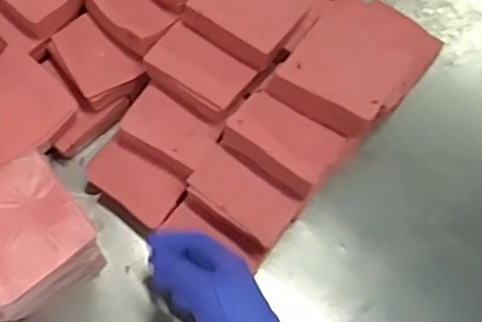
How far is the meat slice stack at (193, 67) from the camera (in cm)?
56.8
